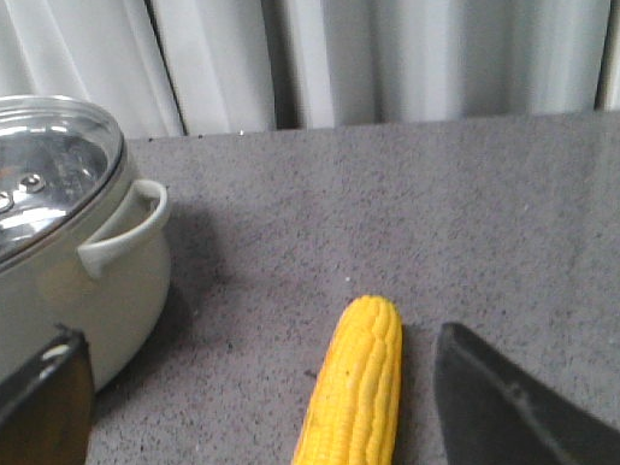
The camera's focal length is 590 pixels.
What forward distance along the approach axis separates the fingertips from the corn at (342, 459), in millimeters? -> The corn at (342, 459): 123 millimeters.
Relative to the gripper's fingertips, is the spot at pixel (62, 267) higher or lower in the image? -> The spot at pixel (62, 267) is higher in the image.
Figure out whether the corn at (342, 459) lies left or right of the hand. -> Right, judging by the image.
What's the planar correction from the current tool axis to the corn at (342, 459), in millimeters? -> The gripper should go 40 millimeters to the right and 140 millimeters down.
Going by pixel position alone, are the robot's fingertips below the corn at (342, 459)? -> No.
